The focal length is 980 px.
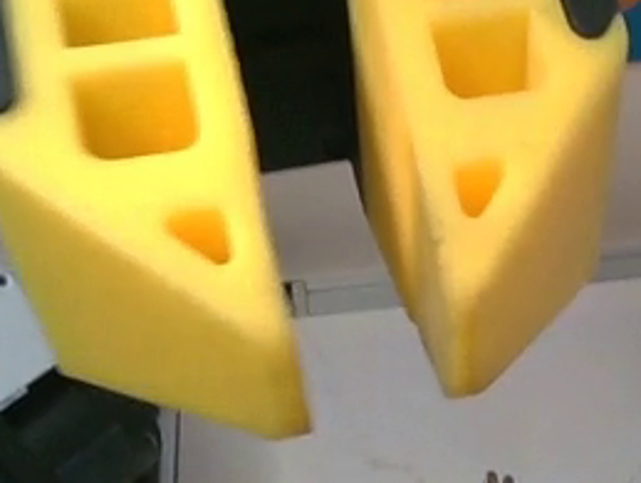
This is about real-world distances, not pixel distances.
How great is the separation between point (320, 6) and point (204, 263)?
0.07 metres

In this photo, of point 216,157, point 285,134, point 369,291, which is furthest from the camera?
point 369,291

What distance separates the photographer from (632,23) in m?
0.71

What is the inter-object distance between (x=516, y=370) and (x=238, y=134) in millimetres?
578

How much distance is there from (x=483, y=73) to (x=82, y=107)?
0.04m

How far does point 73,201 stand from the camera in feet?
0.29

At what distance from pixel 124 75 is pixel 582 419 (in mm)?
551

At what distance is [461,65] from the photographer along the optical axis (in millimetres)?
101

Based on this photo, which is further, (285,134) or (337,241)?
(337,241)

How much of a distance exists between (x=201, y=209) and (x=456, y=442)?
1.741 ft

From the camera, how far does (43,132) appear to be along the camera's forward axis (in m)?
0.09

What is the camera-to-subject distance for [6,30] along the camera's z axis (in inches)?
3.83

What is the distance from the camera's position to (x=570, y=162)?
0.302 feet

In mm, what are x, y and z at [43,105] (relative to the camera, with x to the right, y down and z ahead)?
(-24, -12, 93)

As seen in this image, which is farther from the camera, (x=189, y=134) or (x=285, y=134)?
(x=285, y=134)

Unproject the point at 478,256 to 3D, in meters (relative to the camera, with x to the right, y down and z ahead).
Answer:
(0.014, 0.001, 0.086)

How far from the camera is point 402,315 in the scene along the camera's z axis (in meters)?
0.70

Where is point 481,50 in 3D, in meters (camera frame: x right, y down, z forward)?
(0.017, -0.020, 0.100)

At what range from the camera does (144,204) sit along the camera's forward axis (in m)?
0.09

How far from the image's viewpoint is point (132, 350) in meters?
0.10

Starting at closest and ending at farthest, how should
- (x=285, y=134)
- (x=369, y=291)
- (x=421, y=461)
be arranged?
(x=285, y=134) < (x=421, y=461) < (x=369, y=291)

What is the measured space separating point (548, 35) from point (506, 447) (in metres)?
0.52

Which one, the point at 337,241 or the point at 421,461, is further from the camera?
the point at 337,241
